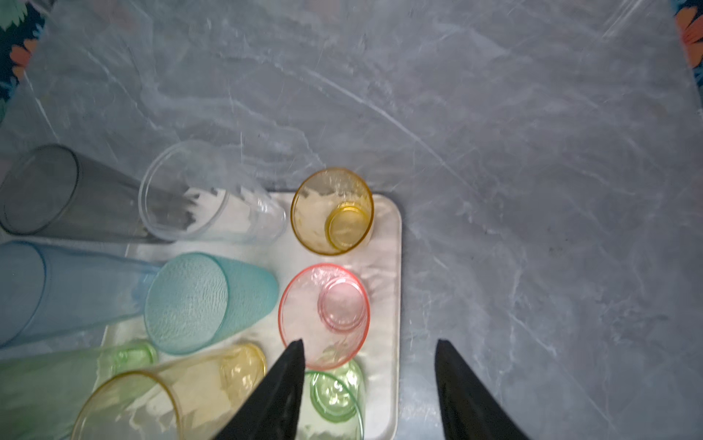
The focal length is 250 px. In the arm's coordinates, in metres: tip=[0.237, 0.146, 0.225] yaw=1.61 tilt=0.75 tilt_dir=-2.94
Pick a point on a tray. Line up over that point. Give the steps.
Tray: at (372, 260)
Spot straight below the gripper: (391, 307)
Error right in the image: about -0.022 m
Error up in the image: about 0.052 m
Image right, in the arm's axes = (cos(yaw), sin(yaw)) = (cos(1.61), sin(1.61)) = (-0.039, 0.999)
Image up, in the arm's axes = (-sin(yaw), cos(yaw)) = (-0.999, -0.039)
Move = error right * image right + error up * image up = -0.022 * (-0.039, 0.999) + 0.052 * (-0.999, -0.039) = (-0.051, -0.024) m
Target = tip + move = (0.237, 0.146) + (-0.051, -0.024) = (0.186, 0.122) m
Length of the move = sqrt((-0.051)^2 + (-0.024)^2) = 0.056 m
Lined up to begin with (within 0.02 m)? 0.056 >= 0.02, so no
